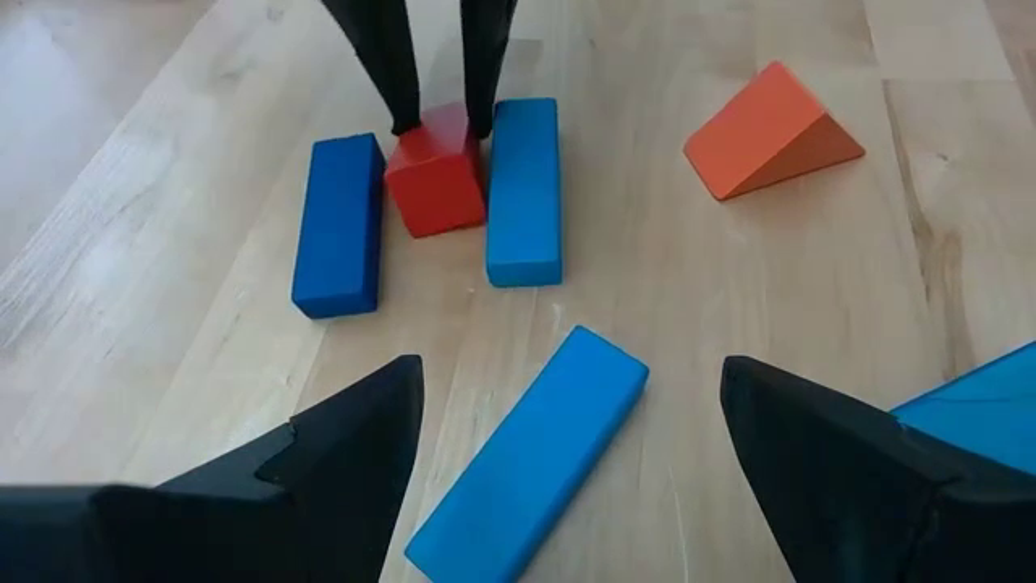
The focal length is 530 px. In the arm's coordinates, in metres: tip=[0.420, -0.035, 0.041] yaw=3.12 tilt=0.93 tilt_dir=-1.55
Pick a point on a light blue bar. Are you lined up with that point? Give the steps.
Light blue bar: pixel (526, 446)
Where the gripper would land if it went straight down: (569, 436)
Error right in the picture ≈ -0.011 m
Error up in the picture ≈ -0.002 m
Picture right, in the arm's axes = (cos(yaw), sin(yaw)) = (cos(3.12), sin(3.12)) = (-1.000, 0.022)
Picture up, in the arm's axes = (-sin(yaw), cos(yaw)) = (-0.022, -1.000)
Move = error right · picture right + error up · picture up = -0.011 · (-1.000, 0.022) + (-0.002) · (-0.022, -1.000) = (0.011, 0.002) m
Target = tip + move = (0.420, -0.035) + (0.011, 0.002) = (0.431, -0.033) m
Length of the move = √(0.011² + 0.002²) = 0.011 m
Lined up (within 0.02 m)? 0.011 < 0.02, so yes
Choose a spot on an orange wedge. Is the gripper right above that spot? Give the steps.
Orange wedge: pixel (776, 133)
Where the gripper would land if it went straight down: (569, 436)
Error right in the picture ≈ 0.074 m
Error up in the picture ≈ 0.096 m
Picture right, in the arm's axes = (cos(yaw), sin(yaw)) = (cos(3.12), sin(3.12)) = (-1.000, 0.022)
Picture up, in the arm's axes = (-sin(yaw), cos(yaw)) = (-0.022, -1.000)
Move = error right · picture right + error up · picture up = 0.074 · (-1.000, 0.022) + 0.096 · (-0.022, -1.000) = (-0.076, -0.094) m
Target = tip + move = (0.420, -0.035) + (-0.076, -0.094) = (0.344, -0.129) m
Length of the move = √((-0.076)² + (-0.094)²) = 0.121 m
Lined up (within 0.02 m)? 0.121 ≥ 0.02, so no
